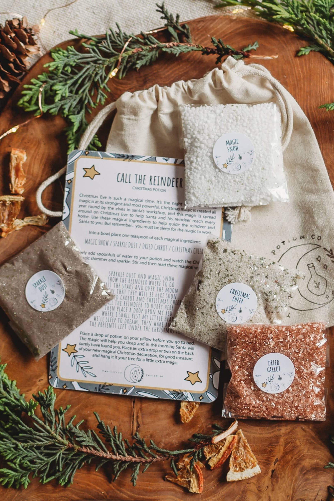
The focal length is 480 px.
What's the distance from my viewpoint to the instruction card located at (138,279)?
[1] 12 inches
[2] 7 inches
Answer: 1
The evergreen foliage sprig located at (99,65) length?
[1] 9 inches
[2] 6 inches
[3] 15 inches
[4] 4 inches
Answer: 2
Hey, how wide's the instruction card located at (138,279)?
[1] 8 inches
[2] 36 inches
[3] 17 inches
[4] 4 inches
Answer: 4
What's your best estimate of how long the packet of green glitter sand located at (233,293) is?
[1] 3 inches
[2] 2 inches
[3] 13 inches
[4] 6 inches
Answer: 1
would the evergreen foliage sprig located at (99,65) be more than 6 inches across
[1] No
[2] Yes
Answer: 1
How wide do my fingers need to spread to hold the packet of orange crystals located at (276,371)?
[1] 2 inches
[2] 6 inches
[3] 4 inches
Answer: 1
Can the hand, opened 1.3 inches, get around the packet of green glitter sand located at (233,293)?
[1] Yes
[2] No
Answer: 2
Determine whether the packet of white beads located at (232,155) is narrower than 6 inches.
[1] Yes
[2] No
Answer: 1
